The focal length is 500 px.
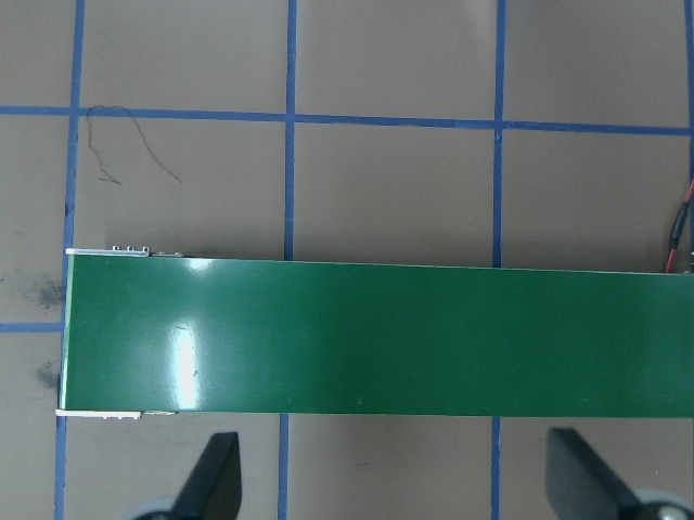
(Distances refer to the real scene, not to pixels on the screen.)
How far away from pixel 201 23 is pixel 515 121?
1.258 ft

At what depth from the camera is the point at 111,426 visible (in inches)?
21.57

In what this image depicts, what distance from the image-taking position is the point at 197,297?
49.2 cm

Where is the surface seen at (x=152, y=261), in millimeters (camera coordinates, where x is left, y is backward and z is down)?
(196, -491, 5)

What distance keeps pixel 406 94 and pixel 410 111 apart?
0.020 metres

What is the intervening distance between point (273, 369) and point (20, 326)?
0.294m

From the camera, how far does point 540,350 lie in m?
0.503

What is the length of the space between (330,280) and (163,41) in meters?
0.340

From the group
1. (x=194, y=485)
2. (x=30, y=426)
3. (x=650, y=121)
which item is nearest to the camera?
(x=194, y=485)

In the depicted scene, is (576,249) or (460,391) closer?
(460,391)

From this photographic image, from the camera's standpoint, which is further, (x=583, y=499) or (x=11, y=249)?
(x=11, y=249)

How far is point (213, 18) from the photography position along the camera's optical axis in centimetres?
57.7

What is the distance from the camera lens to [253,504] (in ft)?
1.815

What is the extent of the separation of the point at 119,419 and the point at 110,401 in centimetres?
8.2

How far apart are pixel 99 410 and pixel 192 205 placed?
0.231 metres

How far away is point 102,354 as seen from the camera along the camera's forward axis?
48.3 cm

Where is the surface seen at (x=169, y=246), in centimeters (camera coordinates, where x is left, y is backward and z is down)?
(20.6, -56.2, -1.2)

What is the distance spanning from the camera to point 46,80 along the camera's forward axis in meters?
0.562

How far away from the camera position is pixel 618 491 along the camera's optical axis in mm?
111

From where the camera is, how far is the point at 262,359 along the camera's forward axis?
0.492 m

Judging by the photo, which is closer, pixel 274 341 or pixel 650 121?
pixel 274 341

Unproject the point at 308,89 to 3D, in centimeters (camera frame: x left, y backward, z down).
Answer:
(5.2, -58.0, -19.4)

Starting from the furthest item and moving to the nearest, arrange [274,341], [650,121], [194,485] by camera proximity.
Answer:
[650,121], [274,341], [194,485]
